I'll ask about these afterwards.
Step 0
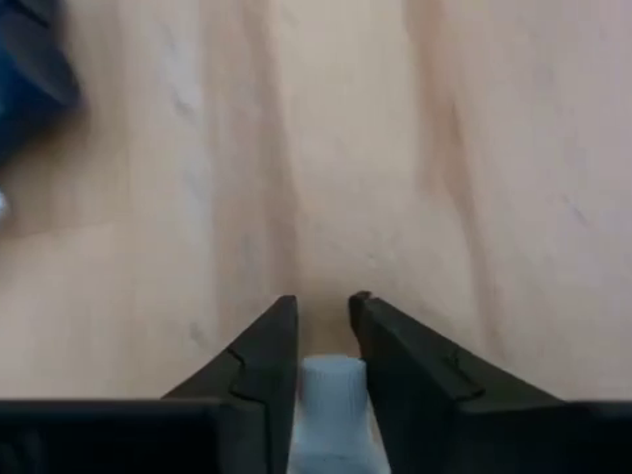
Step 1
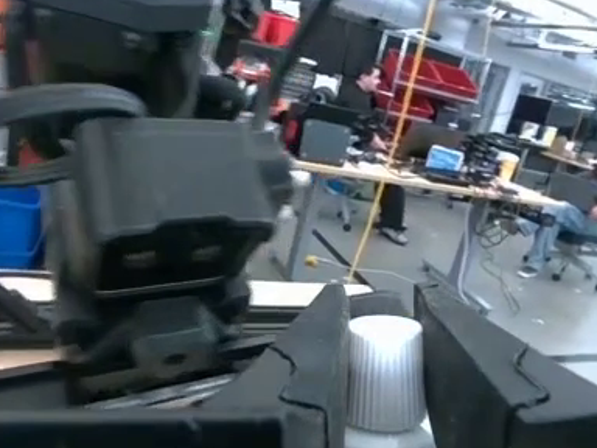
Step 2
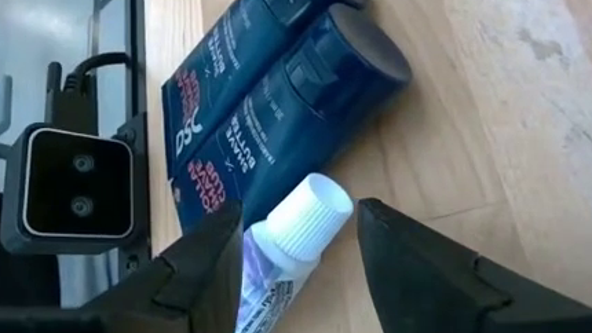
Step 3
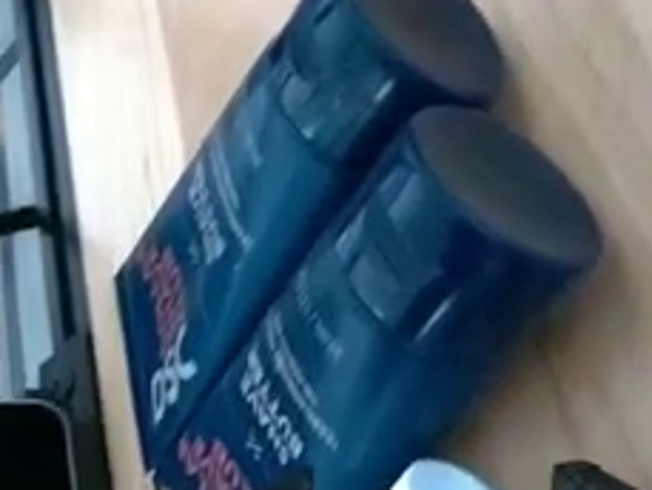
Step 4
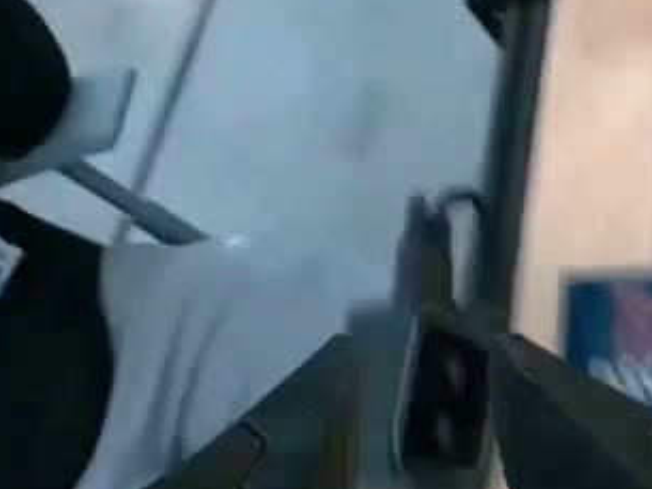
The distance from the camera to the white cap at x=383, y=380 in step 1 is 95mm.
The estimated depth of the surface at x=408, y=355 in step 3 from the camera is 113mm.
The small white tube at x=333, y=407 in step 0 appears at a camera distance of 97mm.
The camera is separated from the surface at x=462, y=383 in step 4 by 195mm.
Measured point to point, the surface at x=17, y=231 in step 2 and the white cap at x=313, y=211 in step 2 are 121mm apart.
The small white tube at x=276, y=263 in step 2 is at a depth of 117mm.
